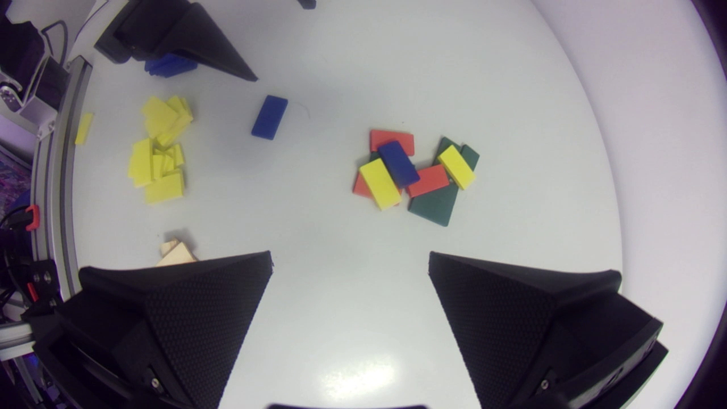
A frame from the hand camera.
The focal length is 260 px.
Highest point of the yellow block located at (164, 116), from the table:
3.5 cm
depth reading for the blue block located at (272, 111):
22.4 cm
